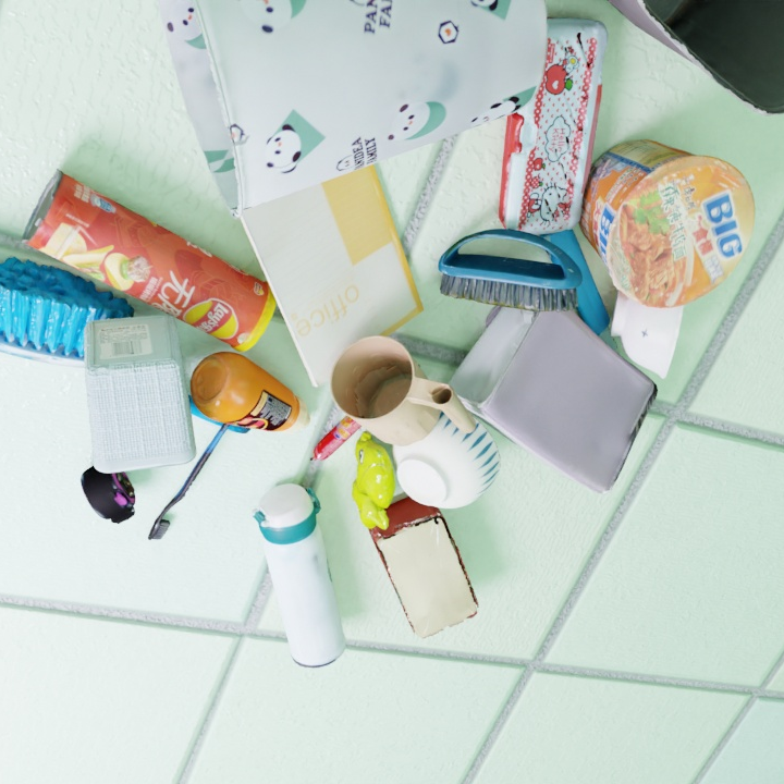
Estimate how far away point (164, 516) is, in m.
1.016
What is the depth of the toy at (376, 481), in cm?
106.5
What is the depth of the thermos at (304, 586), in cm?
110.9
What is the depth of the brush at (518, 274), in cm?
95.9
